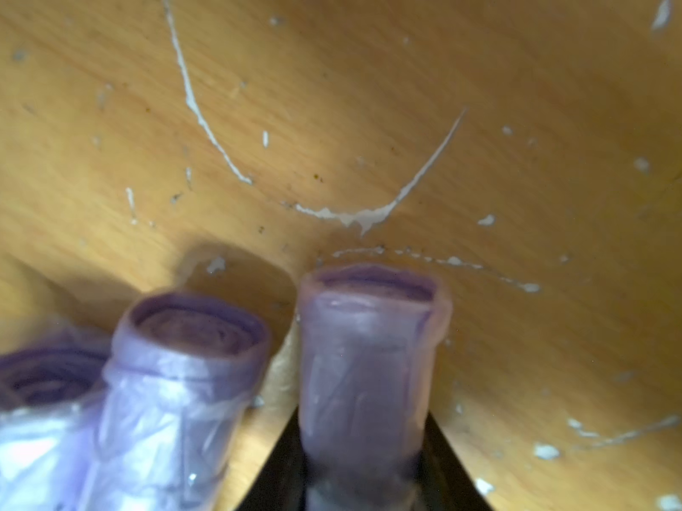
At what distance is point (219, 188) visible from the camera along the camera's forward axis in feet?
0.298

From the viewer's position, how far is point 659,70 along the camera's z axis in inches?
3.07

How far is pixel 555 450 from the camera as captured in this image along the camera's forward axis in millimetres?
97

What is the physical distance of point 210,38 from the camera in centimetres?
8.5

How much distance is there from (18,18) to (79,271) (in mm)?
71

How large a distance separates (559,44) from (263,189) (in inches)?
3.72

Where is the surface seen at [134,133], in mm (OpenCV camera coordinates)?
(-63, -35, 90)

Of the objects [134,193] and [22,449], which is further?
[134,193]

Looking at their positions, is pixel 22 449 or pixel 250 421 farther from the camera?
pixel 250 421

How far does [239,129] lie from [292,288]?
0.049 metres

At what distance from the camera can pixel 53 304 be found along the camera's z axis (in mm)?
100

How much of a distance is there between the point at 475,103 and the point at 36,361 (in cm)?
14.8

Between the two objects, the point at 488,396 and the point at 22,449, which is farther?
the point at 488,396

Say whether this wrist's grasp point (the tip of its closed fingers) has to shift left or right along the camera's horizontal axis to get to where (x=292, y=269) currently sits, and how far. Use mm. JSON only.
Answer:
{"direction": "left", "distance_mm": 20}

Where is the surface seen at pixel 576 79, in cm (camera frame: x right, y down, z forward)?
(6.8, -4.7, 8.0)

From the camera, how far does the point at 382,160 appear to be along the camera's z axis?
8.6 centimetres

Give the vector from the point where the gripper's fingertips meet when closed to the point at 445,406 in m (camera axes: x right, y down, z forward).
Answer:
(0.031, -0.002, 0.002)

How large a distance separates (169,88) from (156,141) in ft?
0.050

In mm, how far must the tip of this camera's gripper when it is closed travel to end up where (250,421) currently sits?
37

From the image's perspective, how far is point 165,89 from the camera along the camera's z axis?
0.287 ft

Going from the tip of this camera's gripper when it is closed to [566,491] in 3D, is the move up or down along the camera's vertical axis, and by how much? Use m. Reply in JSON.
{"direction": "down", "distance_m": 0.029}

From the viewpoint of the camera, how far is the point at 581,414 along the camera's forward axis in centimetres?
9.5

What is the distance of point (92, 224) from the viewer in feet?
0.312

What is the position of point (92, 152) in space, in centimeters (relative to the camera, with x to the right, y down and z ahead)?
(-7.7, -3.0, 9.2)

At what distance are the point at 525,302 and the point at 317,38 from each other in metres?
0.099
